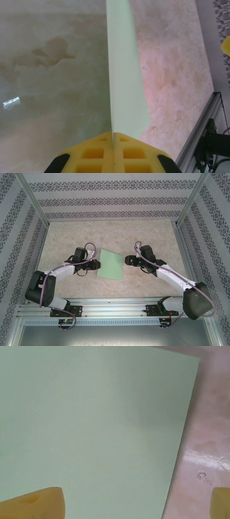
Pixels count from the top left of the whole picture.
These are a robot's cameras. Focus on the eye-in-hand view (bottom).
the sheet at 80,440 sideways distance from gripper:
4.6 centimeters to the left
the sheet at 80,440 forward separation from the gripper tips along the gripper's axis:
10.2 centimeters
